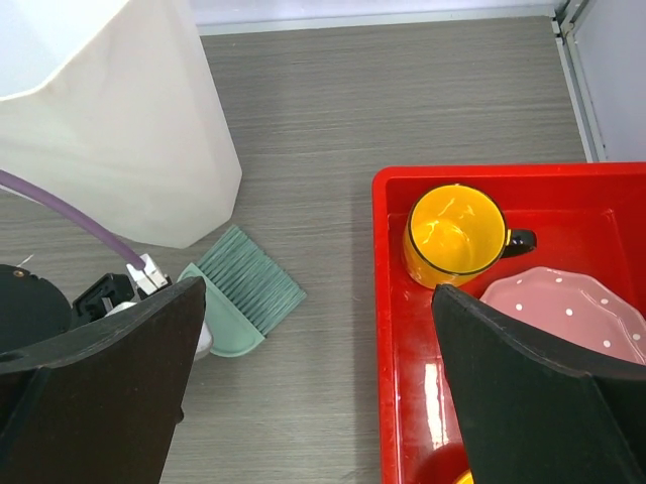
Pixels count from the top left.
Query: If the gripper moved sideways into the yellow mug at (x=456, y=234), which side of the gripper, right or left, would trail behind the contact, as the camera sees it?
Result: Left.
Query: If the camera panned left, would the yellow mug's distance from the centre of the view grow?
Result: Yes.
